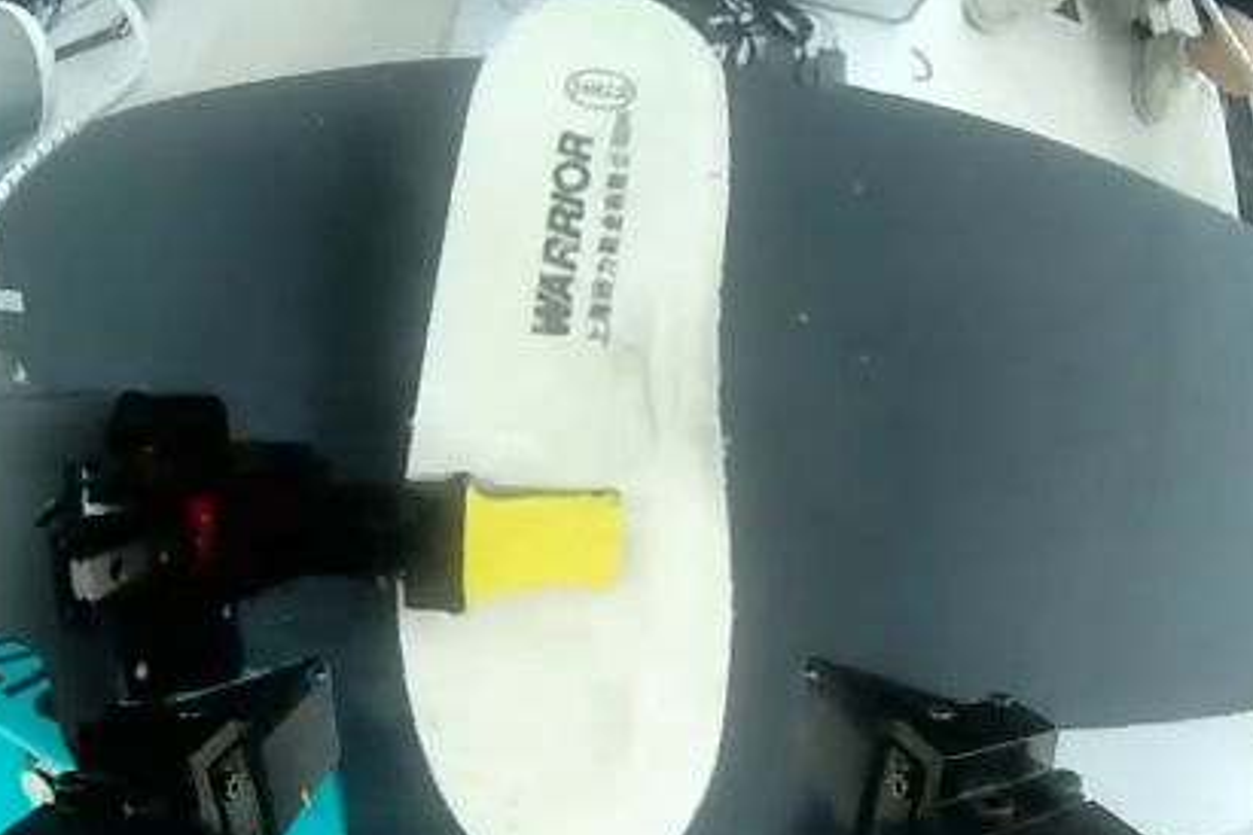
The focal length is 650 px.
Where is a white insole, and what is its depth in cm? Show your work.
Location: (565, 705)
Opposite edges: (413, 441), (721, 441)
Size in the image = 721 − 413 = 308 px
Actual size ≈ 7.3 cm
Distance from the camera = focal length × actual size / size in the image = 650 × 7.3 / 308 = 15.4 cm
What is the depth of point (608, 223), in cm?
14.8
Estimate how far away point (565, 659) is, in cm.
15.4
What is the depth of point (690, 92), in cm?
14.4
